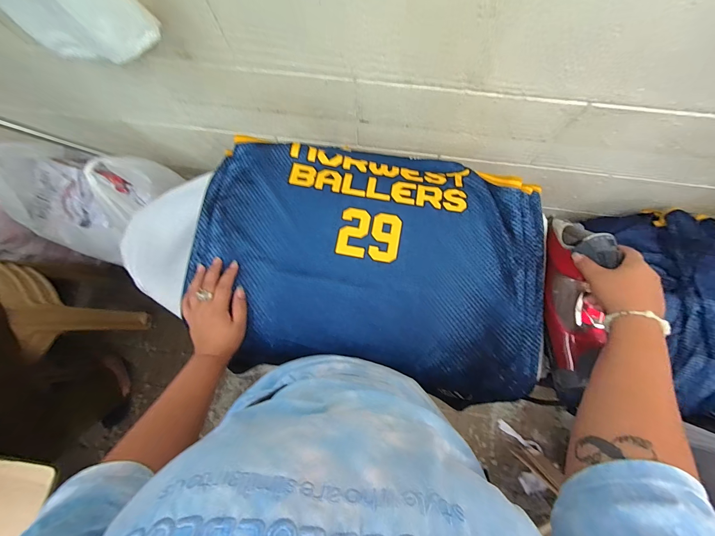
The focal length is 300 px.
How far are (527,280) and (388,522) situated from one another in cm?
43.2

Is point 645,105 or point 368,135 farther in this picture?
point 368,135

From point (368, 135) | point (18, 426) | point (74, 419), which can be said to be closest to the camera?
point (368, 135)

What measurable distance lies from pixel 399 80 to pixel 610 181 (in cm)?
59.9

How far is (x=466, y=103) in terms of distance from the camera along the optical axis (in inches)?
21.76

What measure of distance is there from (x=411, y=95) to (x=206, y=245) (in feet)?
1.487

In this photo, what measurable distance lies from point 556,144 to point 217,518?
0.783 meters

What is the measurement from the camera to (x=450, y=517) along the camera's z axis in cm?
16.2

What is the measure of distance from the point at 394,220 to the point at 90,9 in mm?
505

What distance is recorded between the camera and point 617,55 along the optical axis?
0.425 meters

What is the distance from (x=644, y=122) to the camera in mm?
542

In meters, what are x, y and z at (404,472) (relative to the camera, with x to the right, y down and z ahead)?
(0.029, 0.126, 0.185)

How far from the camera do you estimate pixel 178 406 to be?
404mm

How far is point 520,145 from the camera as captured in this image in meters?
0.652

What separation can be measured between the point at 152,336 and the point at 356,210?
1167 millimetres

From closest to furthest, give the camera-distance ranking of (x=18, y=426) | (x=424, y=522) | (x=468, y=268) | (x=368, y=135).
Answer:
(x=424, y=522)
(x=468, y=268)
(x=368, y=135)
(x=18, y=426)

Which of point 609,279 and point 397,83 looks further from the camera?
point 397,83

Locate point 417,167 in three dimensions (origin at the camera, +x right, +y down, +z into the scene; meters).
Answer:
(0.114, -0.192, 0.572)

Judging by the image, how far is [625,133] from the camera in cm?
57.5

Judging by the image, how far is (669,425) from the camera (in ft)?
0.947

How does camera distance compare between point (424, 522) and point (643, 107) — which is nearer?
point (424, 522)

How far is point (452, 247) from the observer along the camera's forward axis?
1.676 feet

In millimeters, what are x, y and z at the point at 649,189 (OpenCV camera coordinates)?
(750, -202, 772)
